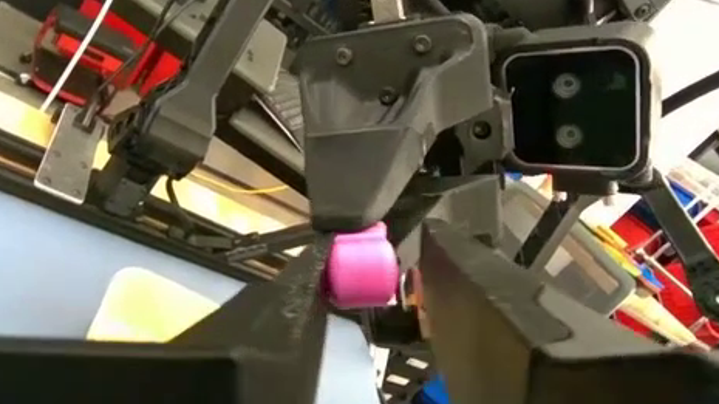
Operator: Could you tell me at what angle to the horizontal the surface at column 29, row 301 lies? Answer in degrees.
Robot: approximately 0°
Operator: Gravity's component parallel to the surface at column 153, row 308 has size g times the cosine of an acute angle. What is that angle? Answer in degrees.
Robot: approximately 8°
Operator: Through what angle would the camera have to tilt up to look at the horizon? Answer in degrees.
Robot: approximately 18°
